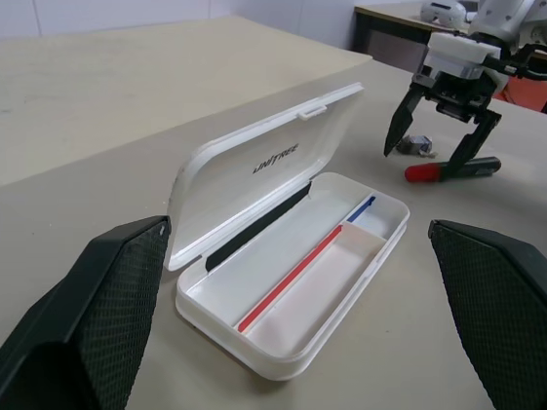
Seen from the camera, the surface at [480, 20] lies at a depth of 352 mm.
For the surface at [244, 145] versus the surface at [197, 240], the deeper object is the surface at [197, 240].
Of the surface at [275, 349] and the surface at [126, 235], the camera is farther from the surface at [275, 349].
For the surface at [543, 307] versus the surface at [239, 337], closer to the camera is the surface at [543, 307].
